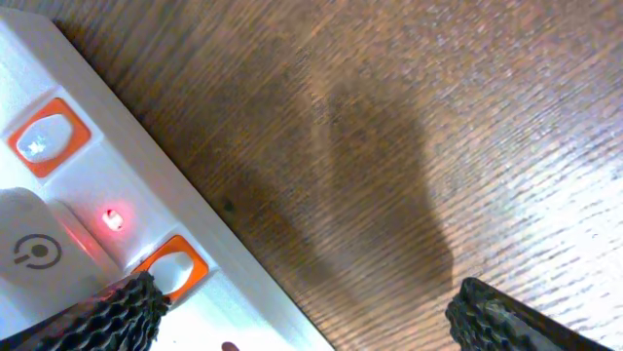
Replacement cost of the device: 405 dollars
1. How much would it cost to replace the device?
Replacing the device would cost 405 dollars.
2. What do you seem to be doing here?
You seem to be working at a white device on a table, though the exact task isn't clear.
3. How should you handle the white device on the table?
Gently, without knocking or scraping it
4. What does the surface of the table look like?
It is brown with a streaky, wood-like grain.
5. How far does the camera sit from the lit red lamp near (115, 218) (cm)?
9.6cm
